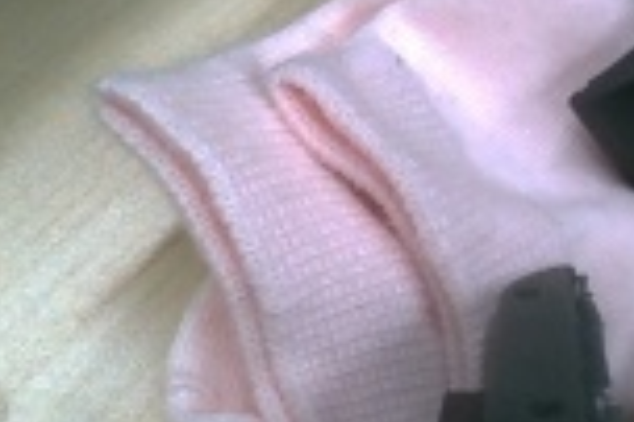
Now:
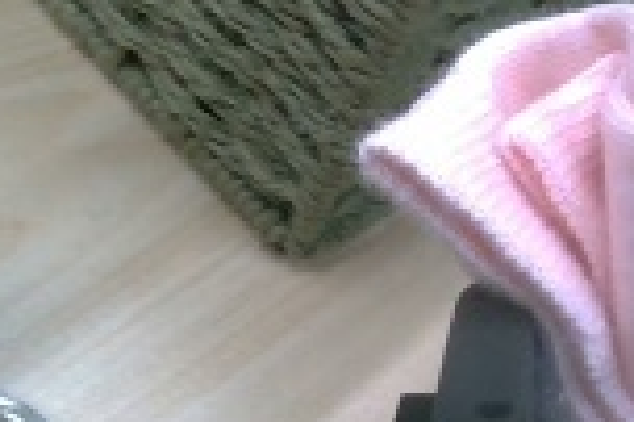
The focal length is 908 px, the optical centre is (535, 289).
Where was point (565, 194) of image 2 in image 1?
moved
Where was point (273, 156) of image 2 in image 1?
out of view
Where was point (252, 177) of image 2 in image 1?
out of view
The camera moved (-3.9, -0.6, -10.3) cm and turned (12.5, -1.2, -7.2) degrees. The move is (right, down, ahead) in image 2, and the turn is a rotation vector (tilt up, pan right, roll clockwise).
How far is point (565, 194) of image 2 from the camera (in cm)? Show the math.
Match in image 1: it moved, so can't triangulate
Depth ≈ 8.6 cm
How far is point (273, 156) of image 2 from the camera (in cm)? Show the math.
Match in image 1: out of view, so can't triangulate
Depth ≈ 18.1 cm
